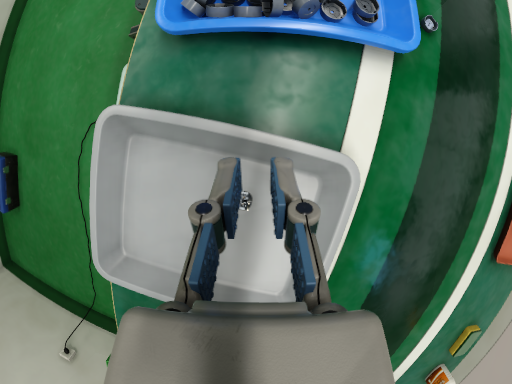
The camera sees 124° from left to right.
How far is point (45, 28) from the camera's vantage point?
0.837 m

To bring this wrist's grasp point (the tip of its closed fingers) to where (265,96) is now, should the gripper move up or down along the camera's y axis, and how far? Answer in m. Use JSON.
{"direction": "up", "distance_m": 0.114}

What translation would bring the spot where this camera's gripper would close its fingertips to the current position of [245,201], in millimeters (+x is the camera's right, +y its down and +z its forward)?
(-13, 14, 164)

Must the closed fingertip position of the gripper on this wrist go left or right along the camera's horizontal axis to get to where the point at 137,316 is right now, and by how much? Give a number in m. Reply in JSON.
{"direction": "left", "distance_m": 0.030}

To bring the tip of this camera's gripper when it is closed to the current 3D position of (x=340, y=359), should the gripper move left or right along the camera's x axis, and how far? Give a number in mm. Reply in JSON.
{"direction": "right", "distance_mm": 19}

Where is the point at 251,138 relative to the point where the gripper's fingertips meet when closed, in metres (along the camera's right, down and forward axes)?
(-0.004, -0.054, 0.110)

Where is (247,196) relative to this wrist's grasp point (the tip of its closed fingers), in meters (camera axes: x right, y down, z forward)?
(-0.010, 0.008, 0.164)

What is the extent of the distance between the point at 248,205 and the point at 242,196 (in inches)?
0.54

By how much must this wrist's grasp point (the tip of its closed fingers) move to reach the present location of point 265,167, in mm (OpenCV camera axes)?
(12, -28, 156)

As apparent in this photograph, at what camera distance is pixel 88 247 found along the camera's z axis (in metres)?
1.181

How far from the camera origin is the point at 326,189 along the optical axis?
288 mm

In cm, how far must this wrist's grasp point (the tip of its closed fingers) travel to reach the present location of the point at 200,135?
15.1

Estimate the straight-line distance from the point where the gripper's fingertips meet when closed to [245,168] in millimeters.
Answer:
159

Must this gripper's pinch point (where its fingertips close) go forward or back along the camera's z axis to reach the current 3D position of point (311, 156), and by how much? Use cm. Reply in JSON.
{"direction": "forward", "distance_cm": 11.5}

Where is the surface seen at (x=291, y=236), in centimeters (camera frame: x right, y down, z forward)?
(1.6, 2.0, 10.6)

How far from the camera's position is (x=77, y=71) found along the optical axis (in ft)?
3.054

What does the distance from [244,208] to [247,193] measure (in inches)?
0.80

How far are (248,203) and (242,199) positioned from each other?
21 mm

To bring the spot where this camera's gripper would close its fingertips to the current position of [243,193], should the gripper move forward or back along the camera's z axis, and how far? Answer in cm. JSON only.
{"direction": "forward", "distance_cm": 16.3}

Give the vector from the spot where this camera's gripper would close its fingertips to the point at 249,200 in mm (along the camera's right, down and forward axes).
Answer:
(-8, 13, 156)
